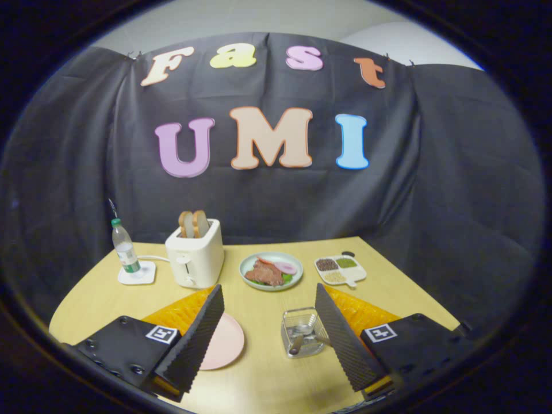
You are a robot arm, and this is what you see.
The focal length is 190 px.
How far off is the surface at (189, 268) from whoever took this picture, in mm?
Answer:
Depth: 426 millimetres.
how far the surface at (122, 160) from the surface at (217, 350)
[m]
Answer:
They're about 1.035 metres apart.
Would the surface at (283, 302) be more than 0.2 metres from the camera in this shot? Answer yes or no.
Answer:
yes
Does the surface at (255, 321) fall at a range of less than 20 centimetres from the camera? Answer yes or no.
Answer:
no
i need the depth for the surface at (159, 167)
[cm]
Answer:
75.9 centimetres from the camera.
